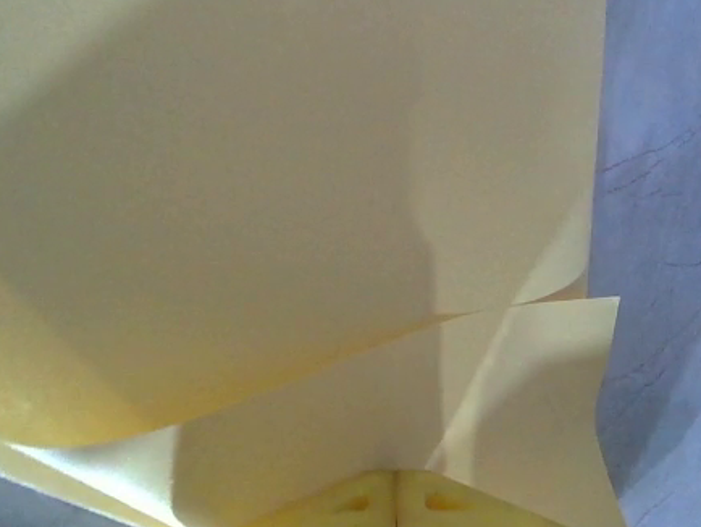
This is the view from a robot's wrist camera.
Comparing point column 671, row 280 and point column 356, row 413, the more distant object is point column 671, row 280.
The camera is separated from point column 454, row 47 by 0.083 meters.
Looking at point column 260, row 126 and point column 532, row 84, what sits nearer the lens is point column 260, row 126.
